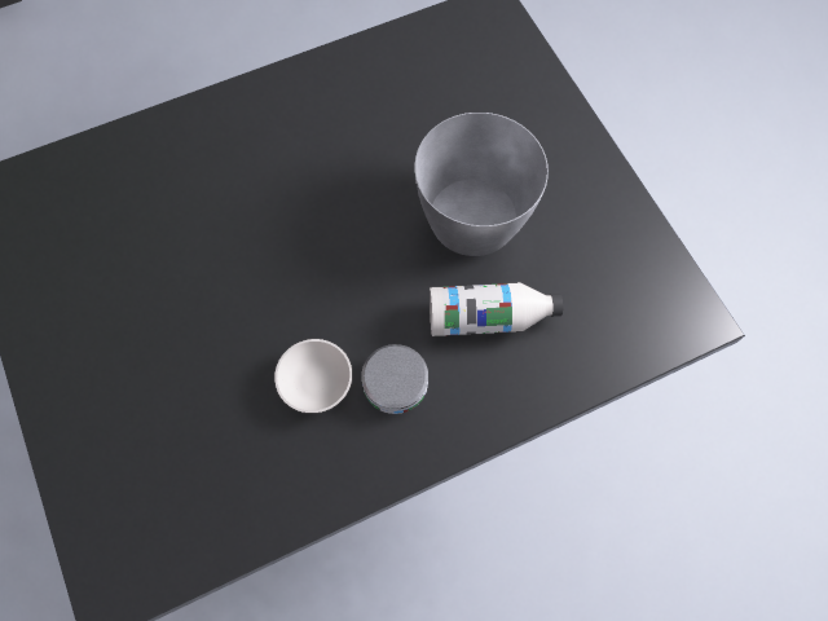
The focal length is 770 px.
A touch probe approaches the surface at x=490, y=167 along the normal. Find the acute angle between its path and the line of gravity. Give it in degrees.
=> 76
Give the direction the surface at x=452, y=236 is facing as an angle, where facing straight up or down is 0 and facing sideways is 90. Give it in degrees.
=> 80
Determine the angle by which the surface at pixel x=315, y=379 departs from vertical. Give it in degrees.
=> 90
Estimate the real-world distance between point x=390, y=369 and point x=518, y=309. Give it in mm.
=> 180
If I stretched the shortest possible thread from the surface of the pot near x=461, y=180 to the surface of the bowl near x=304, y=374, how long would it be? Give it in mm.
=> 202
